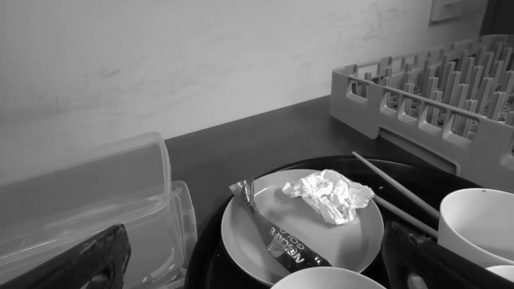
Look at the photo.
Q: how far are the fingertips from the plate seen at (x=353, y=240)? 24.0 cm.
